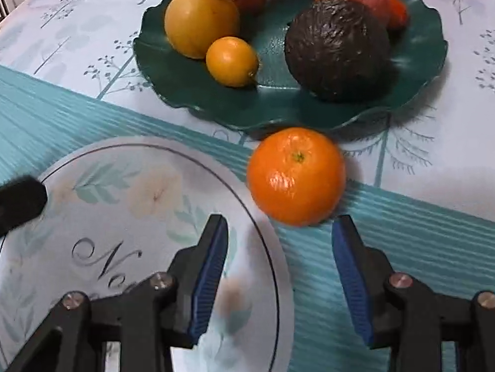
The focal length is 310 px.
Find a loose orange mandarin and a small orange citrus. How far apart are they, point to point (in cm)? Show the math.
Loose orange mandarin: at (295, 174), depth ≈ 12.5 cm
Small orange citrus: at (232, 62), depth ≈ 17.8 cm
Offset across the image ≈ 7.1 cm
Depth offset = 17.8 − 12.5 = 5.3 cm
Straight-line distance = √(offset across the image² + depth offset²) = √(7.1² + 5.3²) = 8.9 cm
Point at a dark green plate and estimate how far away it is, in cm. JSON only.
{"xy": [418, 78], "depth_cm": 17.4}
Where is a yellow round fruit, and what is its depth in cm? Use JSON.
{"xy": [201, 27], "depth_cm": 18.7}
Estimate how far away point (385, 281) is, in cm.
7.8
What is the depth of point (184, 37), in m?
0.191
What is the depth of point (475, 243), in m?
0.133
